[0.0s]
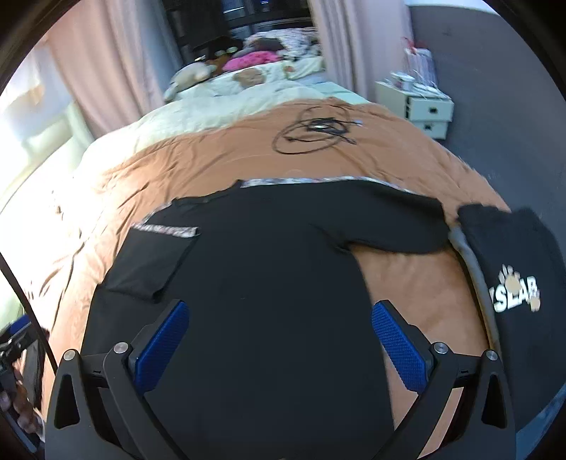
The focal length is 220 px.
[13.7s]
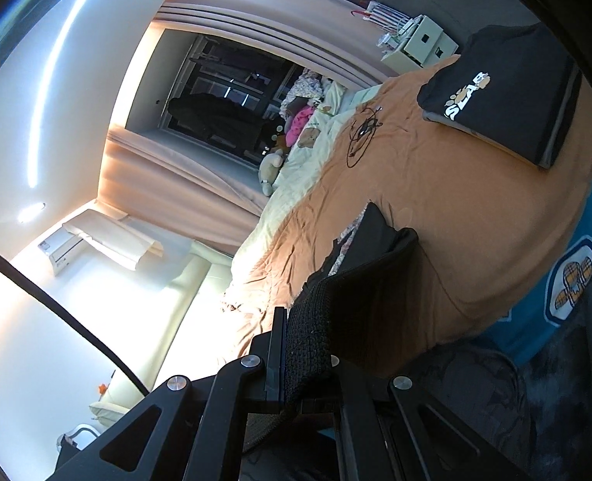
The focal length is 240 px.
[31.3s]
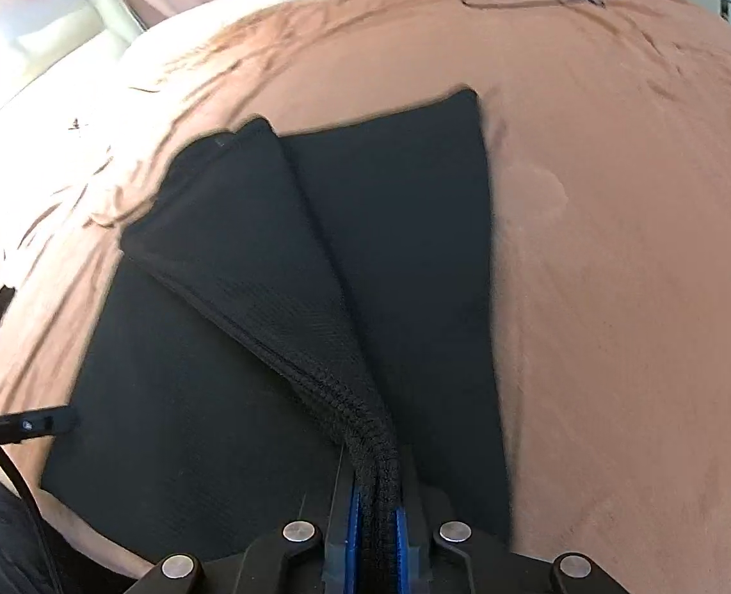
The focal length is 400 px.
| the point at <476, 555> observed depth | 0.063 m |
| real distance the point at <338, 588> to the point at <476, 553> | 0.027 m |
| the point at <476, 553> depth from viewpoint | 0.064 m |
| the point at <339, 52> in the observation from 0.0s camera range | 1.011 m |
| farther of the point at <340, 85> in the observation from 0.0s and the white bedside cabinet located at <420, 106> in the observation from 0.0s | the point at <340, 85> in the observation from 0.0s |
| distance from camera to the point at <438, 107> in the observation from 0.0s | 0.973 m |
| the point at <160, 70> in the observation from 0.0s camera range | 0.952 m |
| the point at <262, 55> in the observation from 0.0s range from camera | 1.150 m |
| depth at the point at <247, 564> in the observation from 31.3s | 0.060 m |
